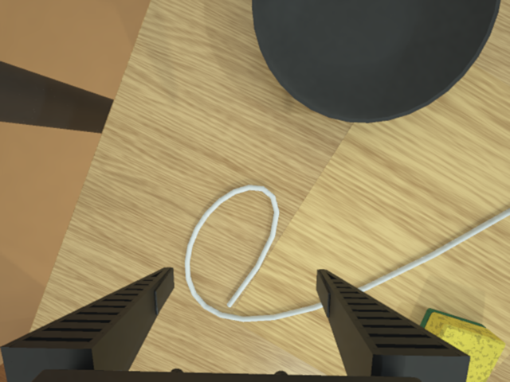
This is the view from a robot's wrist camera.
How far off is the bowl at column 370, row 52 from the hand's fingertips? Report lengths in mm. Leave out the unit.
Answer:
213
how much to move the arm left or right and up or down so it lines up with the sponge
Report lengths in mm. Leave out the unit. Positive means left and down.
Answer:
[-198, 88]
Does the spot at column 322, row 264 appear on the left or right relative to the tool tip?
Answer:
right
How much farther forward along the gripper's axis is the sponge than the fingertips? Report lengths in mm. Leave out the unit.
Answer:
51
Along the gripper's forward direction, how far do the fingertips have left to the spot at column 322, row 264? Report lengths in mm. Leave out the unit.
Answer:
84
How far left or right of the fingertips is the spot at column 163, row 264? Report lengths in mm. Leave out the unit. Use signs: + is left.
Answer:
92
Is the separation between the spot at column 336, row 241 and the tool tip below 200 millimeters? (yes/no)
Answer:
Yes.
